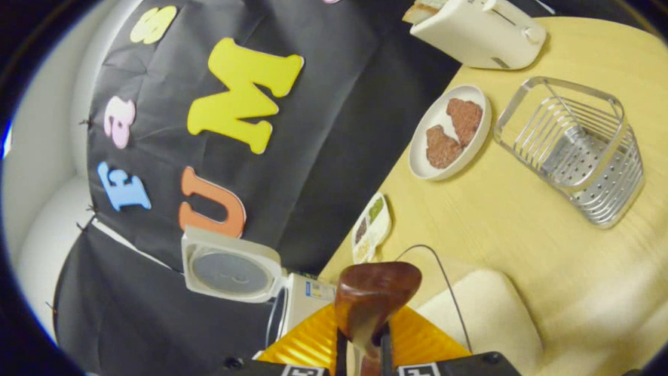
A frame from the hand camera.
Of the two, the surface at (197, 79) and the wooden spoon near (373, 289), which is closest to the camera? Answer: wooden spoon near (373, 289)
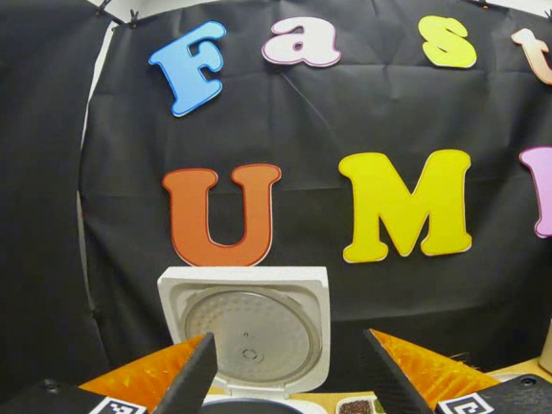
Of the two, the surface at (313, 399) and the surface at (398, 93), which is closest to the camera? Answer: surface at (313, 399)
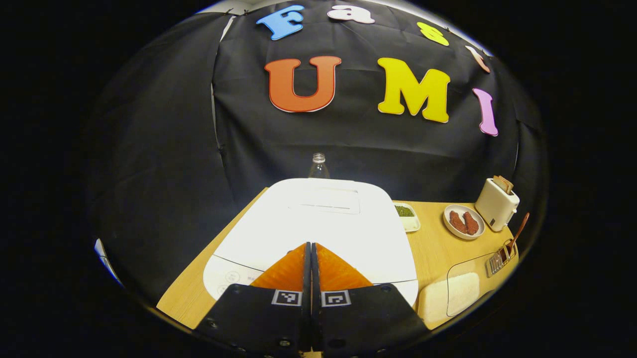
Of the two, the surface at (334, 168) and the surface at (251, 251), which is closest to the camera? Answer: surface at (251, 251)
